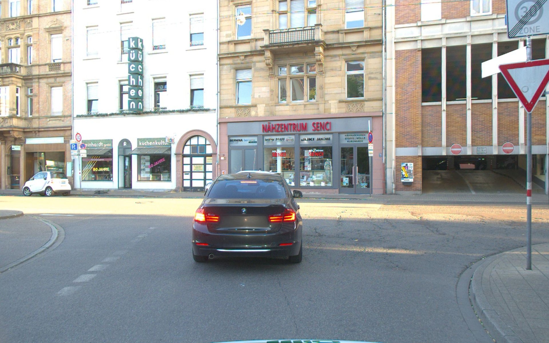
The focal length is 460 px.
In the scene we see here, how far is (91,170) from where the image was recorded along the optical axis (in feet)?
113

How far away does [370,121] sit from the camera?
2525 centimetres

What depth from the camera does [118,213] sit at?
52.8 ft

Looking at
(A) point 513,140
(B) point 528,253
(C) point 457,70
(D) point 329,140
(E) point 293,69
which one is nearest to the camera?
(B) point 528,253

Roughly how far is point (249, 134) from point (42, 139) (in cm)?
1680

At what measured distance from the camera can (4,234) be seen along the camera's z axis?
445 inches

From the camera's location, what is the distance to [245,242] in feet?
21.8

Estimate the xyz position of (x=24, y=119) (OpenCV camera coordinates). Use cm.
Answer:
(-1947, -356, 3537)

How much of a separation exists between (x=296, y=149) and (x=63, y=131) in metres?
18.0

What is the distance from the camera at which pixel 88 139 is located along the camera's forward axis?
33.6m

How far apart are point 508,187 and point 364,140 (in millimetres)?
8734

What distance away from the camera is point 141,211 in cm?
1669

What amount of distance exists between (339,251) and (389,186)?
19.1 meters

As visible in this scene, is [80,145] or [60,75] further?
[60,75]

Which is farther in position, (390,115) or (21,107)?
(21,107)

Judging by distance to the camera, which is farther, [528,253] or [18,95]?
[18,95]

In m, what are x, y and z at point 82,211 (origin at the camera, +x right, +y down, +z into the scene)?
(-7.21, 1.52, 16.97)

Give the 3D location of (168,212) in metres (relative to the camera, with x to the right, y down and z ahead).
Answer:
(-3.87, 1.46, 16.14)

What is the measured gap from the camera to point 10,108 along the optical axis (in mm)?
34485

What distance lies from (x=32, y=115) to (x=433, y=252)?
35083 millimetres

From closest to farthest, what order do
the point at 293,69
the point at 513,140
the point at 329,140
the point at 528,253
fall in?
the point at 528,253
the point at 513,140
the point at 329,140
the point at 293,69

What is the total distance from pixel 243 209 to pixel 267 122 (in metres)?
22.7

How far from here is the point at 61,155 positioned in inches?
1527
